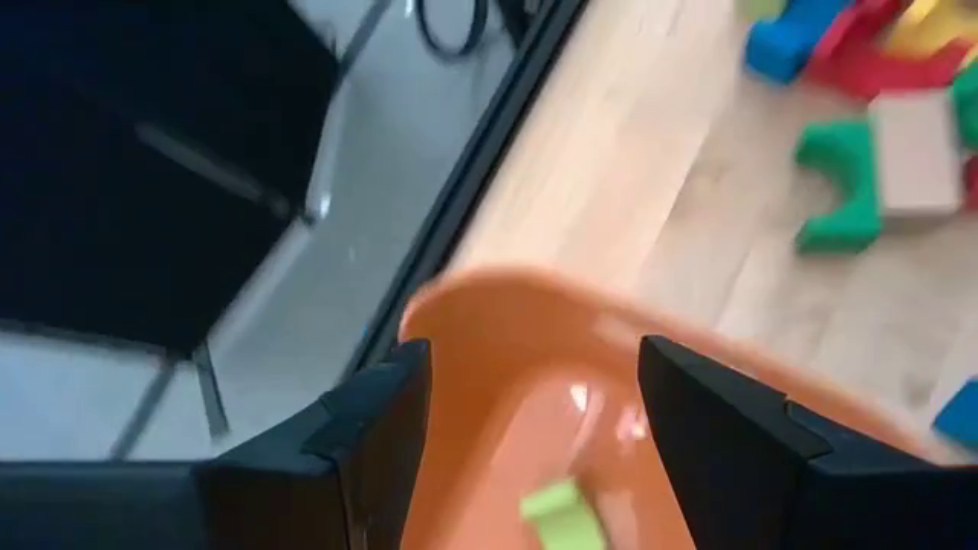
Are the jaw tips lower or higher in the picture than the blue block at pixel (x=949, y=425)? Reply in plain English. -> The jaw tips are higher in the picture.
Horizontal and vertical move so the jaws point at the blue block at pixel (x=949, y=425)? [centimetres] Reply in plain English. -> 18.9 centimeters to the right and 7.7 centimeters down, then it's aligned.
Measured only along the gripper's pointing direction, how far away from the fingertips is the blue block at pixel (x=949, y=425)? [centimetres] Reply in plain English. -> That'd be 8.4 centimeters.
